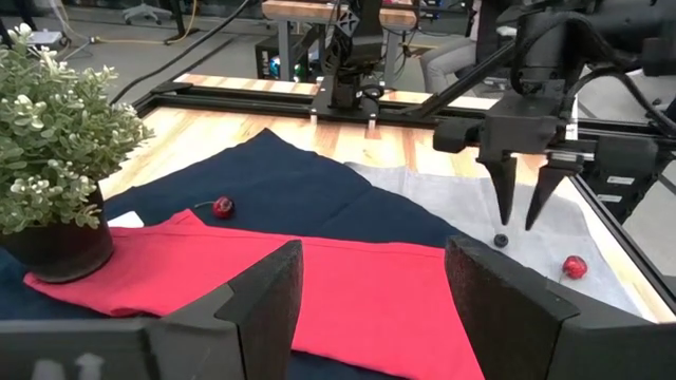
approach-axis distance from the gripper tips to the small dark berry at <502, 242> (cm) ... 27.0
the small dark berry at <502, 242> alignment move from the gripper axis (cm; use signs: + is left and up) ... -18.3, -14.0
